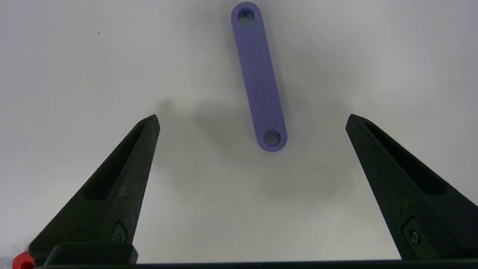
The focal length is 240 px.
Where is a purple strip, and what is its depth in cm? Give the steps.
Position in the image: (246, 16)
Edge pixels: (243, 80), (273, 73)
Apparent size = √((273 - 243)² + (80 - 73)²) = 31 px
Real size ≈ 1.8 cm
Depth = focal length × real size / apparent size = 240 × 1.8 / 31 = 13.9 cm
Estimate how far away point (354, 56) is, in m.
0.145
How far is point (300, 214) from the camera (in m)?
0.150
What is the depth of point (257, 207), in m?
0.151
